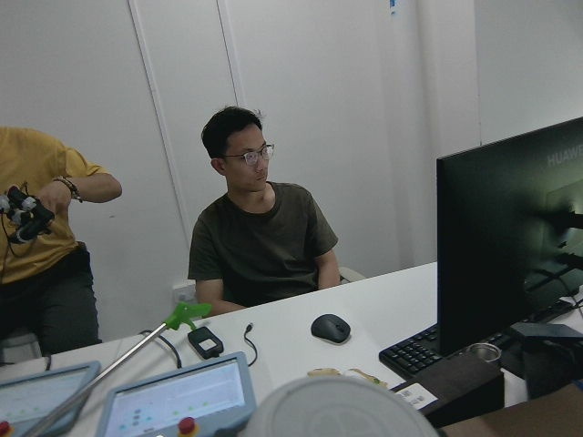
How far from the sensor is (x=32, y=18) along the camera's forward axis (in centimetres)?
200.8

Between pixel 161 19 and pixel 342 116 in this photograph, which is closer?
pixel 161 19

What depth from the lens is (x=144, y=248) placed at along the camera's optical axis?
234.2 cm

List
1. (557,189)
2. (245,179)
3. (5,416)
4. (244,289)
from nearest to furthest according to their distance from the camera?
(557,189)
(5,416)
(245,179)
(244,289)

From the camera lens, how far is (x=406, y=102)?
2111 mm

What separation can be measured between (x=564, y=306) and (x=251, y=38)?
1.893 meters

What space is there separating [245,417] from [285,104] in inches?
73.19

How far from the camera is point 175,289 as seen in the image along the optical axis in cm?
242.1

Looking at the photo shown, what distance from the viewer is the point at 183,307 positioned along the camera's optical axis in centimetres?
106.6

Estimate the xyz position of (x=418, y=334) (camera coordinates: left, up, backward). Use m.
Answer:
(-0.277, -0.259, -0.927)

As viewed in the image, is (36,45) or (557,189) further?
(36,45)

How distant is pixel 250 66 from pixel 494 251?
189.0 centimetres

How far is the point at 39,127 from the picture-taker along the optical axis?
211.1cm

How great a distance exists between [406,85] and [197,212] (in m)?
1.299

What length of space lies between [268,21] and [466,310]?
1984 mm

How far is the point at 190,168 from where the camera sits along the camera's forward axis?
2312 millimetres

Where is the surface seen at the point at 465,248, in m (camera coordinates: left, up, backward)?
(-0.252, -0.047, -0.617)

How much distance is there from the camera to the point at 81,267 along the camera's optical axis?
4.887 feet

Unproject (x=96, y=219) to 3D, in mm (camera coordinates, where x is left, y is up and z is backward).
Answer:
(1051, -15, -2254)

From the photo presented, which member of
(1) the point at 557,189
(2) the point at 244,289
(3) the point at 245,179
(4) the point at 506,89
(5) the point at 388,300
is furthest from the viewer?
(4) the point at 506,89

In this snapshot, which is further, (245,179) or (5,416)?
(245,179)

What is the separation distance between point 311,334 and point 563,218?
59.3 centimetres

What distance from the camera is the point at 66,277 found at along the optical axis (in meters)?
1.421
